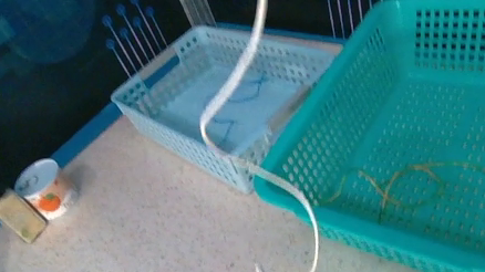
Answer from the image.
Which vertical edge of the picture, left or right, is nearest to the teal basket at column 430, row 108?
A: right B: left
A
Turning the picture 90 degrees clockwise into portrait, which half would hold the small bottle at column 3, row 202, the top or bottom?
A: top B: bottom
A
